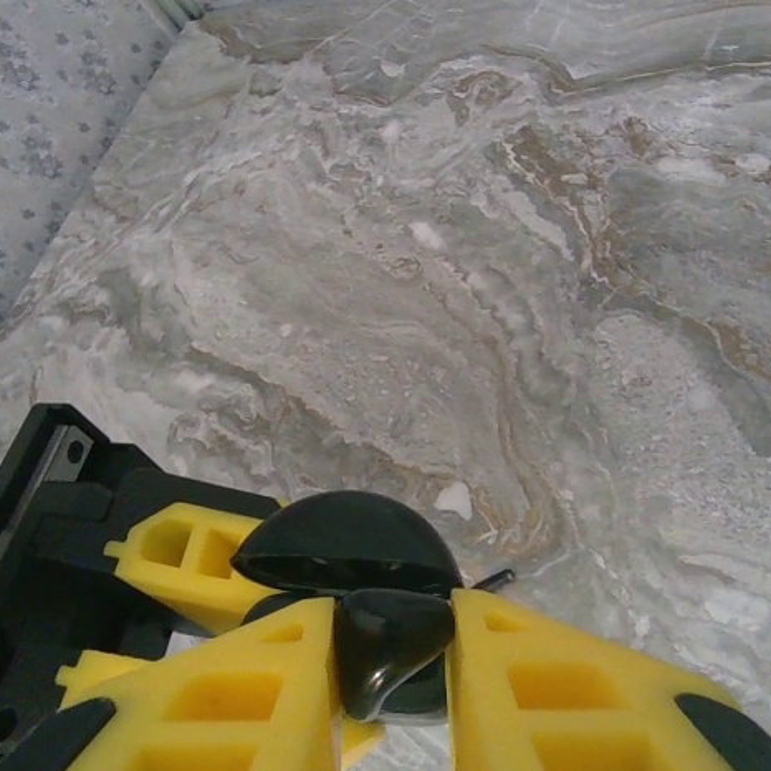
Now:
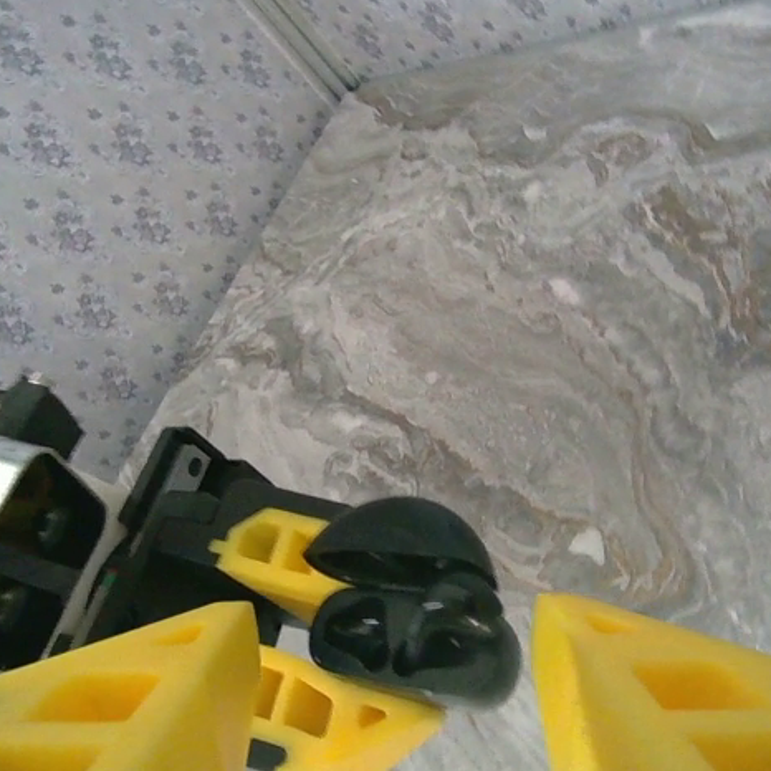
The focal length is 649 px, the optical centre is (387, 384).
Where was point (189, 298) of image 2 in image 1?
[6, 249]
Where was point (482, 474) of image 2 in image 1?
[342, 431]
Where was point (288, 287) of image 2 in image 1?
[124, 235]
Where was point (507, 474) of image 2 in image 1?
[368, 429]
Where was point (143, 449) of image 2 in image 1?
out of view
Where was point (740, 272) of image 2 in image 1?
[600, 213]
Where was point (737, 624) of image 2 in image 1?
[603, 570]
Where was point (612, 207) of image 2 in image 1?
[474, 148]
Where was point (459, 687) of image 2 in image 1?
moved
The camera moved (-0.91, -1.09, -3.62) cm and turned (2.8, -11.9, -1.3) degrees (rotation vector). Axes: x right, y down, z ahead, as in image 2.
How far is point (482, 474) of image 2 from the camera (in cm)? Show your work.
Same point in image 1: (342, 431)
Lens distortion: small
Without the rotation = (342, 431) rotated by (-2.8, 11.9, 1.3) degrees = (476, 464)
Parallax in y = 464 − 474 = -10 px
Pixels from centre = 464 − 384 = 80 px
Depth = (focal length × move down − pixels from centre × move ahead) ÷ parallax = (649 × (-1.09) − 80 × (-3.62)) ÷ (-10) = (-707.41 − (-289.6)) ÷ (-10) = -417.81 ÷ (-10) = 41.8 cm
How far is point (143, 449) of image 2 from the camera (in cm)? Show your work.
Same point in image 1: out of view, so can't triangulate
Estimated depth ≈ 69.6 cm
